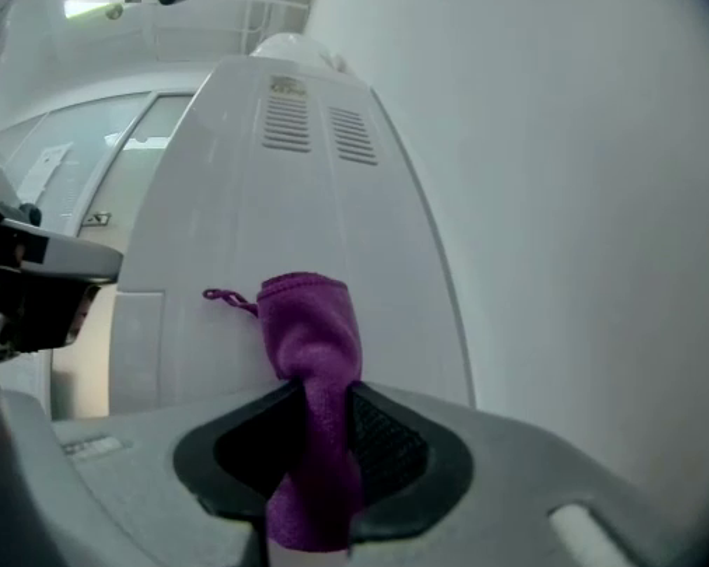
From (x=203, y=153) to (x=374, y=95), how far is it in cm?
34.1

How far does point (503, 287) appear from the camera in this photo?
17.0 centimetres

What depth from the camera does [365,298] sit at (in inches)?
6.48

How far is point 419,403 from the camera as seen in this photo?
0.082 metres

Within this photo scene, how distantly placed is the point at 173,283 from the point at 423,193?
0.878 feet

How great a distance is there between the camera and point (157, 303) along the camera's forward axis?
0.099 m

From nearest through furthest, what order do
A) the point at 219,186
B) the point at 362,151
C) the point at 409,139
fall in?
the point at 219,186
the point at 362,151
the point at 409,139

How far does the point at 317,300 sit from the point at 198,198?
0.130 m

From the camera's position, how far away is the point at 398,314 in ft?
0.568

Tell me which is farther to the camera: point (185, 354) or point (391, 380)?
point (391, 380)

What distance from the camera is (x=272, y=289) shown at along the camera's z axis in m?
0.104

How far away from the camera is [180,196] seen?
0.124m

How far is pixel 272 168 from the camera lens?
0.555 ft

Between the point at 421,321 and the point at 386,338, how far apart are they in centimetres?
3.9

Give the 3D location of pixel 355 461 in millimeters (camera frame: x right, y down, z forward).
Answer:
(3, 92, 92)

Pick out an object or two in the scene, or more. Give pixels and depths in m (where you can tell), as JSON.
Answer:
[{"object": "purple cloth", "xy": [311, 329], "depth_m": 0.102}, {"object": "water dispenser", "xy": [285, 195]}]

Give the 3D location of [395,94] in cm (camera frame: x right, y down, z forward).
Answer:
(7.9, -31.4, 28.0)

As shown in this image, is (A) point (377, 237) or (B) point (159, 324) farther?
(A) point (377, 237)
